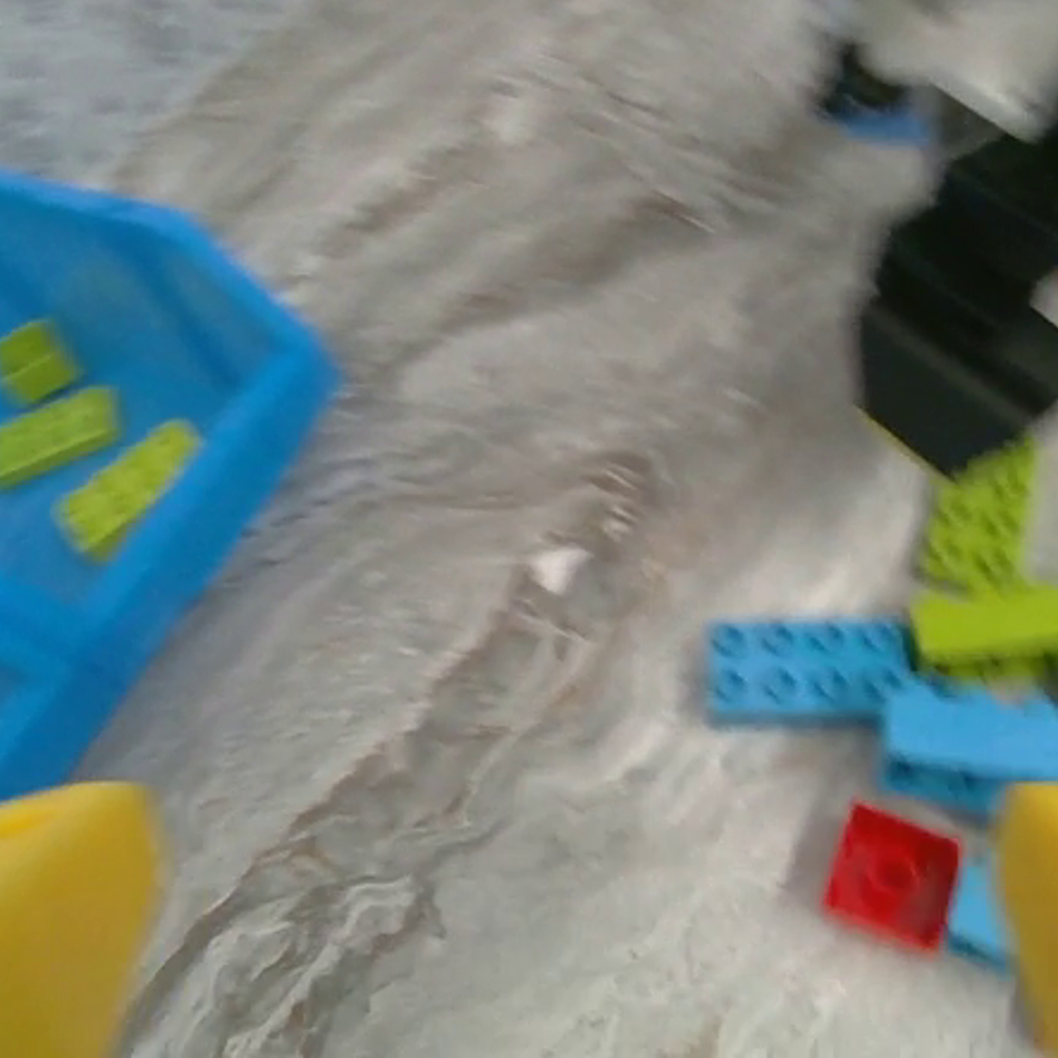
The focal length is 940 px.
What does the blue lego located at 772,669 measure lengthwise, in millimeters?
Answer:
It's 63 millimeters long.
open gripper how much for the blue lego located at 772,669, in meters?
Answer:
About 0.032 meters.
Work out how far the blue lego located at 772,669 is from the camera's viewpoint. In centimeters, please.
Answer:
The camera is 30.2 centimeters from the blue lego located at 772,669.
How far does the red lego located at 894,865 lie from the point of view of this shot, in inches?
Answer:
10.5 inches from the camera.
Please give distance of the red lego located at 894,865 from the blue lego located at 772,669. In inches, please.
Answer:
I'd say 2.6 inches.
